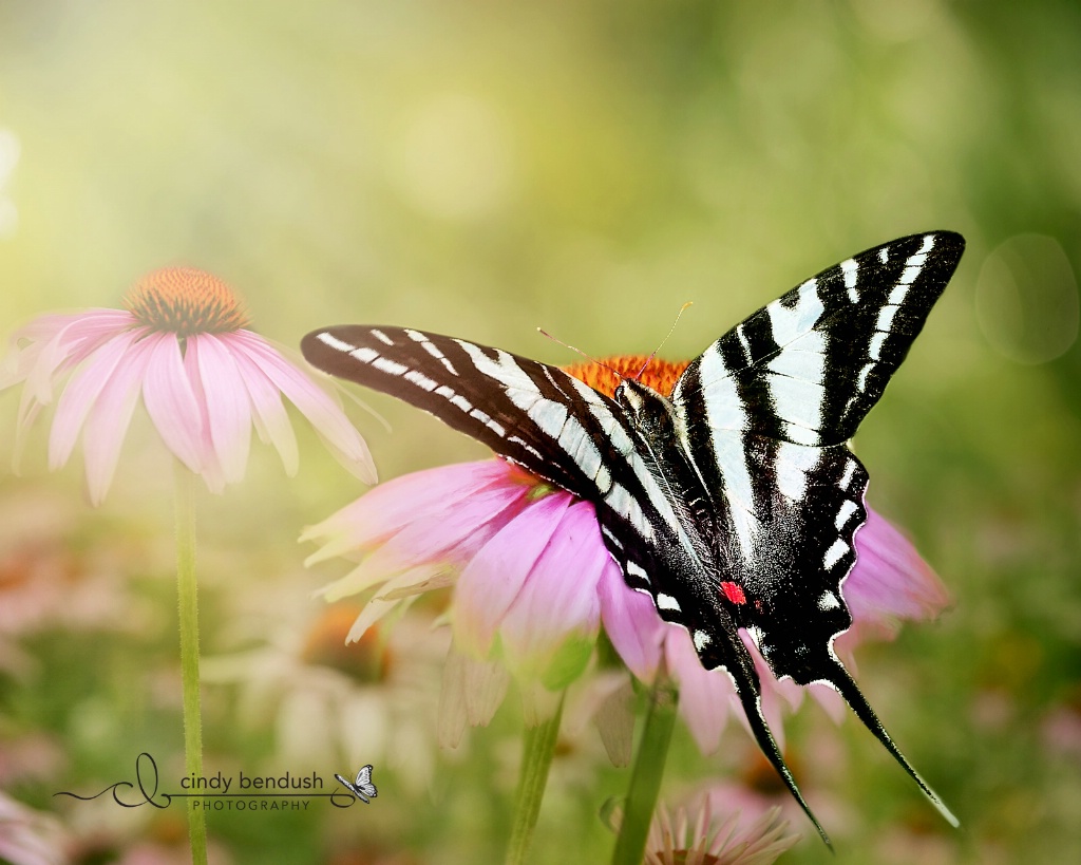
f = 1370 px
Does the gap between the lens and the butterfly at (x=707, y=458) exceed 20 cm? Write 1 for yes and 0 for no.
0

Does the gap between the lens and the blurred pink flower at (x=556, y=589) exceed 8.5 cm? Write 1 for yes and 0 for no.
1

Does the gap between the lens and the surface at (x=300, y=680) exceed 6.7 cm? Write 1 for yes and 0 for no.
1

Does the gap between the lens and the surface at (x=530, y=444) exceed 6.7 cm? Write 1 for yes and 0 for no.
1

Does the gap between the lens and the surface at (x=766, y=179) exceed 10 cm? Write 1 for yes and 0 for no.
1

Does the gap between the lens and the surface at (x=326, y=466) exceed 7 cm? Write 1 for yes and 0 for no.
1

